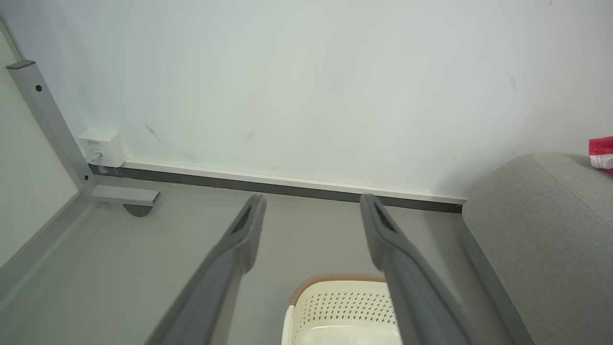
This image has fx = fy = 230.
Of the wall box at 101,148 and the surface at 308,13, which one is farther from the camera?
The wall box at 101,148 sits farther back.
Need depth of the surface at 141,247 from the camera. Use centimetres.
It's roughly 57.9 cm from the lens.
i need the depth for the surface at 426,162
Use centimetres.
Looks like 70.3 cm.
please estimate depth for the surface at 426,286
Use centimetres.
I'd say 6.5 cm.
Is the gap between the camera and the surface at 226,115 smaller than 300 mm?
No
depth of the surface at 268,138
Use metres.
Somewhere near 0.662 m.
